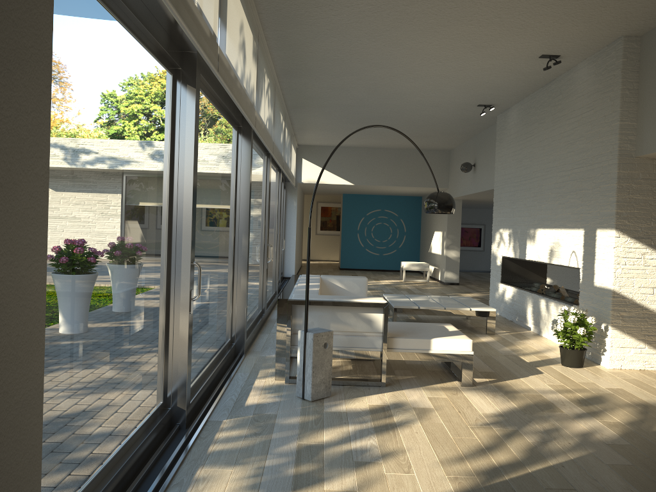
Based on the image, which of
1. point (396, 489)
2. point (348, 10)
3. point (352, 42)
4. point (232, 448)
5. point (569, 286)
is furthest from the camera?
point (569, 286)

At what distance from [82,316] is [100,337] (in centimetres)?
22

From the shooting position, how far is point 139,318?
284cm

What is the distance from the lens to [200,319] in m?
3.89

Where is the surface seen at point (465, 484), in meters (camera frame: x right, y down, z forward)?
(0.66, 1.18, 2.72)

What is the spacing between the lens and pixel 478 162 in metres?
10.5

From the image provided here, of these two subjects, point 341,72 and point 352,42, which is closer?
point 352,42

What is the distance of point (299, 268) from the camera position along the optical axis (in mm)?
15561

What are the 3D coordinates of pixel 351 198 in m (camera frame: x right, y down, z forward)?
(0.67, -1.14, 16.32)

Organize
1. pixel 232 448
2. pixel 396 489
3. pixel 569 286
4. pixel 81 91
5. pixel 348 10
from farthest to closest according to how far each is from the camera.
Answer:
pixel 569 286, pixel 348 10, pixel 232 448, pixel 396 489, pixel 81 91

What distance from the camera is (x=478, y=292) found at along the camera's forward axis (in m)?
11.6

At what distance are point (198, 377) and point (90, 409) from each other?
1643 mm

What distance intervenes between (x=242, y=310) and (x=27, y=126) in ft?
13.3

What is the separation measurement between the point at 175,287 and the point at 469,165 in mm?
8267

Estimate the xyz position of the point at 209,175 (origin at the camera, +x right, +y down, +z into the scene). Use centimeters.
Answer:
(-84, -44, 402)

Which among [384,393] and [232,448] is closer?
[232,448]

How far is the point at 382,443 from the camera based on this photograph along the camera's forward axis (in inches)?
126

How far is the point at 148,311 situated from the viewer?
3.00m

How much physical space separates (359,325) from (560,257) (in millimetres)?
3065

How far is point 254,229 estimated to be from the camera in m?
5.98

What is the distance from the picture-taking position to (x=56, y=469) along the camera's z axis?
6.53ft

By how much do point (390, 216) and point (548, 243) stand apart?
31.8 feet

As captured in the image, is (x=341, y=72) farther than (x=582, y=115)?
Yes
